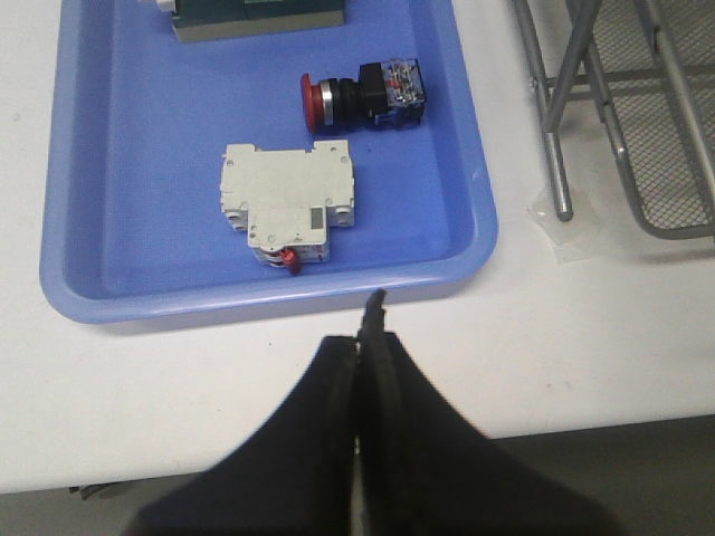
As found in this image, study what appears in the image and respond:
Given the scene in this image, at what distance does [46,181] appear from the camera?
360 mm

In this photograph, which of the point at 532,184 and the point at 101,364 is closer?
the point at 101,364

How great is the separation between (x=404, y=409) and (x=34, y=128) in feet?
1.252

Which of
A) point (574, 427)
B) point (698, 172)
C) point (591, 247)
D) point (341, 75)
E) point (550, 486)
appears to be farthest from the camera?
point (341, 75)

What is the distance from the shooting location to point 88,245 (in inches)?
13.04

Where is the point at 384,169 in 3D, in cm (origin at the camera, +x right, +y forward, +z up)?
(1.7, 36.0, 4.9)

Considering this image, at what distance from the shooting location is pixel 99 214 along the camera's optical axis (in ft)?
1.130

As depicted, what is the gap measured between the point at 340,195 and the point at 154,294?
11.7 centimetres

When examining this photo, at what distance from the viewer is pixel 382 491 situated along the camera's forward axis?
0.079 m

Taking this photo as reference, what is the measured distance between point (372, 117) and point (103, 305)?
196 millimetres

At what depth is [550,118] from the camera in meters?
0.341

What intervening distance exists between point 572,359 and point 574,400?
0.023 m

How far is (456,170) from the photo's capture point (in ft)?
1.104

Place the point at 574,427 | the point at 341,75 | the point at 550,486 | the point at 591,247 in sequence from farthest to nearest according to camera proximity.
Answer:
1. the point at 341,75
2. the point at 591,247
3. the point at 574,427
4. the point at 550,486

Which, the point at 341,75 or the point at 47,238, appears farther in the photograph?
the point at 341,75

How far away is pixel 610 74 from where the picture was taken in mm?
365

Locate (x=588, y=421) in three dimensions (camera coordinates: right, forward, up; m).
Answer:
(0.129, 0.309, -0.100)

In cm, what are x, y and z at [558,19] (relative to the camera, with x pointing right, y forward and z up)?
(14.3, 39.6, 16.0)

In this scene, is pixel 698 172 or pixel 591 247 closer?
pixel 698 172

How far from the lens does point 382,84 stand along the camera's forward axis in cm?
34.6

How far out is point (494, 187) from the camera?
35.7cm

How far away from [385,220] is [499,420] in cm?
13.6

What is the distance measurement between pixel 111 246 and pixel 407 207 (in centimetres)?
18.6
